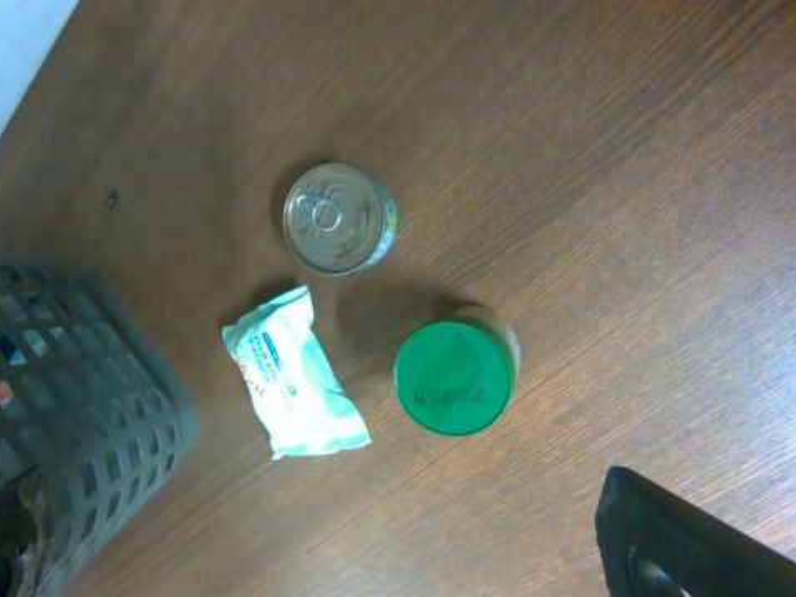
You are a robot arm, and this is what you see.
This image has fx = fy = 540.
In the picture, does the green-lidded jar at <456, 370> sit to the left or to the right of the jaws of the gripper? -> right
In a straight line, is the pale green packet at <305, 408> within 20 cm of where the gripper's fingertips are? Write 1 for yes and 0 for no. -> 0
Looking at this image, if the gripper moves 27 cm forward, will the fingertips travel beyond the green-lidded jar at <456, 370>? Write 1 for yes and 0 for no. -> 1
